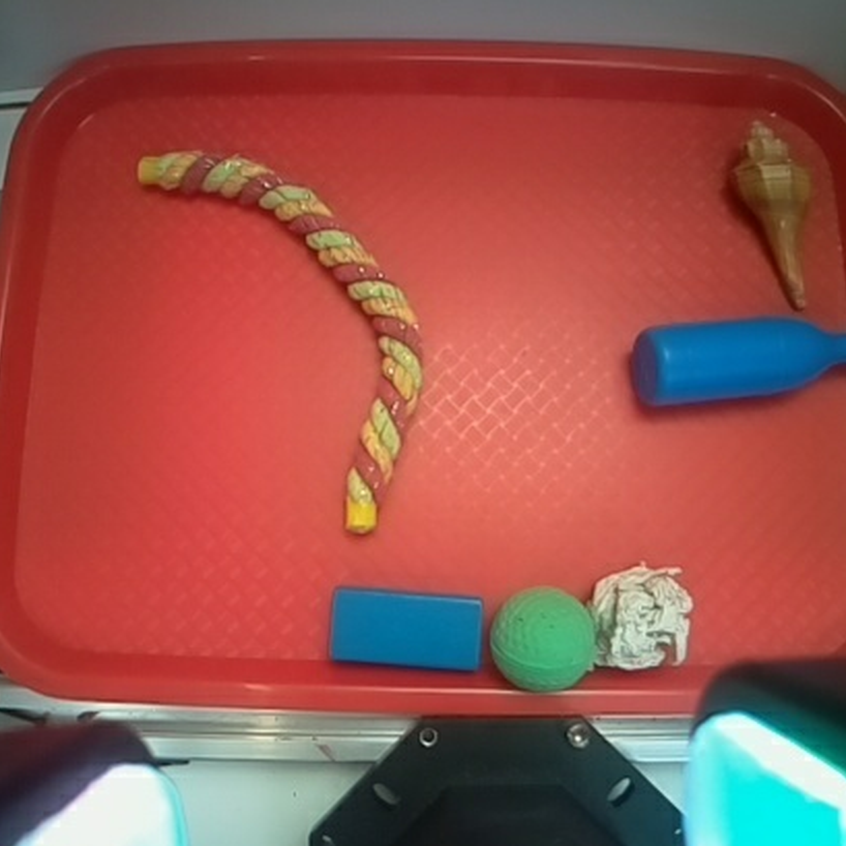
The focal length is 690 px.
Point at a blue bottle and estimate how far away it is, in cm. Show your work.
Pixel: (733, 365)
Edges: (756, 319), (763, 395)
Size in the image = √((763 − 756)² + (395 − 319)²) = 76 px
True size ≈ 3.3 cm
Distance = focal length × true size ÷ size in the image = 690 × 3.3 ÷ 76 = 30.0 cm
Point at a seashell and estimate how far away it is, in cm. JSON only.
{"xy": [778, 201], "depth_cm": 29.8}
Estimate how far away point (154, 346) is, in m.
0.301
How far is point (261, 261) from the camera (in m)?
0.306
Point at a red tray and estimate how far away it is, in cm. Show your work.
Pixel: (435, 69)
Edges: (442, 712), (447, 44)
Size in the image = √((447 − 442)² + (712 − 44)²) = 668 px
True size ≈ 29.8 cm
Distance = focal length × true size ÷ size in the image = 690 × 29.8 ÷ 668 = 30.8 cm
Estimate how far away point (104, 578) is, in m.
0.290
